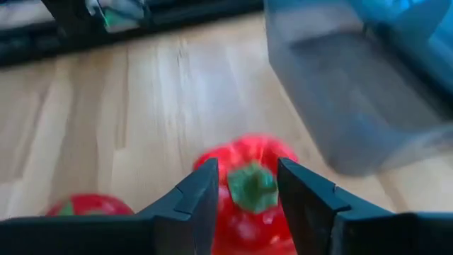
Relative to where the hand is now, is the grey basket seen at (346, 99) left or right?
right
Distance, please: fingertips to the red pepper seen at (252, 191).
3 cm
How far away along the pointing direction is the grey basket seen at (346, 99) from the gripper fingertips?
13 cm
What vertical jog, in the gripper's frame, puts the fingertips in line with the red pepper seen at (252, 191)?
3 cm down
